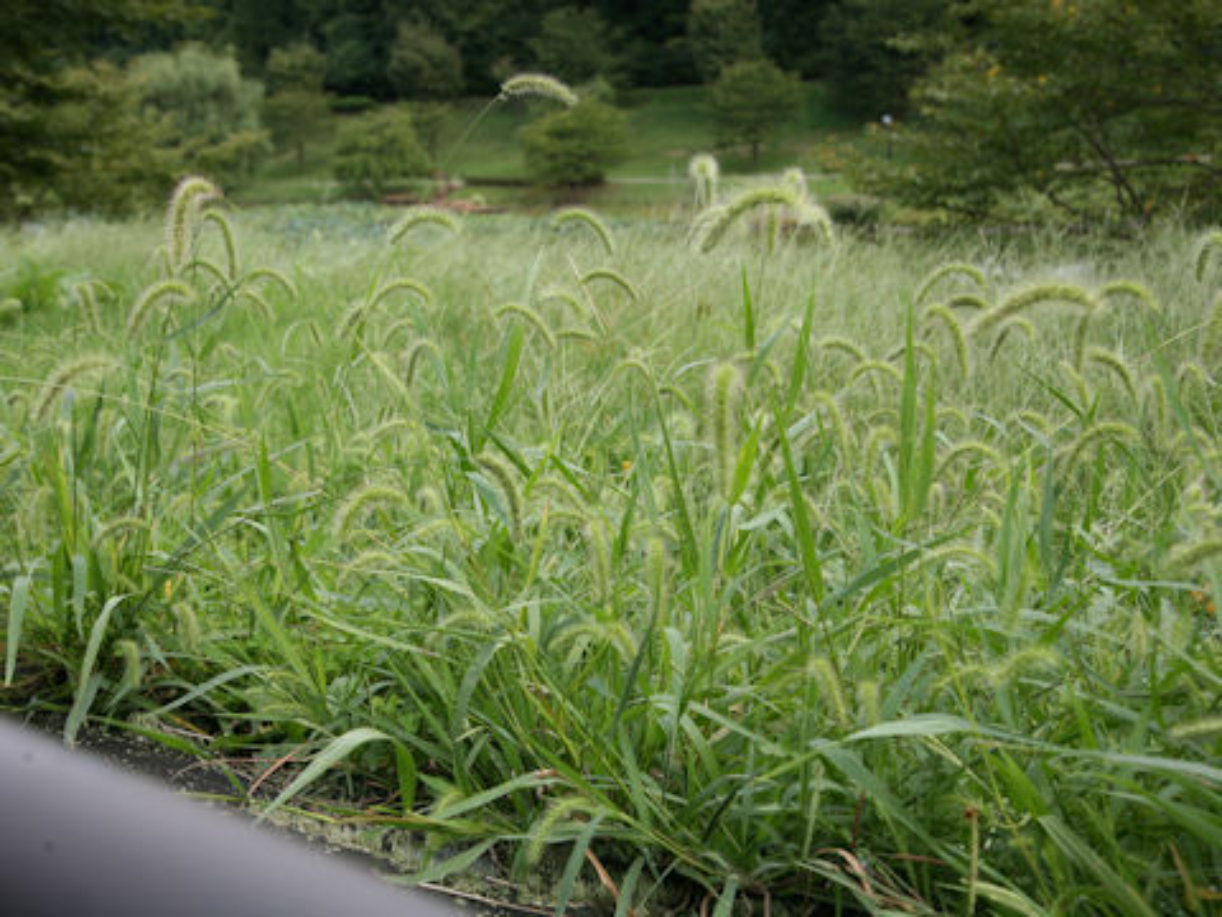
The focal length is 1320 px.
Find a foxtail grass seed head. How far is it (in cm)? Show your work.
Position in the image: (724, 419)
Endpoints: (724, 362), (726, 497)
Size in the image = √((726 - 724)² + (497 - 362)²) = 135 px
Actual size ≈ 10.7 cm
Depth = focal length × actual size / size in the image = 1320 × 10.7 / 135 = 104.6 cm
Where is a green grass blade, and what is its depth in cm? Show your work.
Position in the image: (87, 671)
Endpoints: (67, 742), (113, 597)
Size in the image = √((113 - 67)² + (742 - 597)²) = 152 px
Actual size ≈ 12.5 cm
Depth = focal length × actual size / size in the image = 1320 × 12.5 / 152 = 108.6 cm
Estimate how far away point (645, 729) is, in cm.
106.6
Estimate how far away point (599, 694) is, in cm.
106.8
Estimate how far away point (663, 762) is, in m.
1.063
